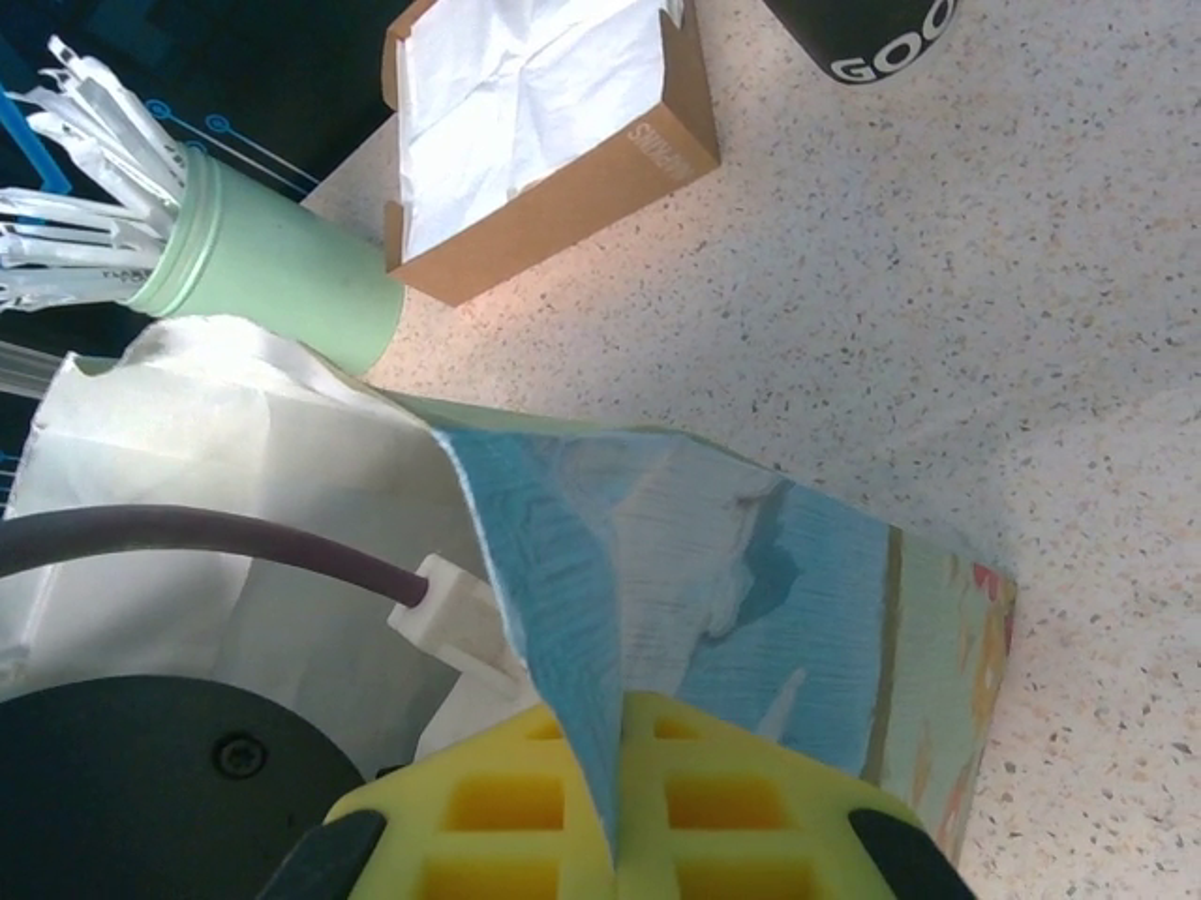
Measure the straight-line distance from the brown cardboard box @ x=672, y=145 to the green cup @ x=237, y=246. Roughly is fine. 27 centimeters.
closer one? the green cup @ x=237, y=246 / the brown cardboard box The brown cardboard box.
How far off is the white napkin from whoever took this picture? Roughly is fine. 44 centimeters.
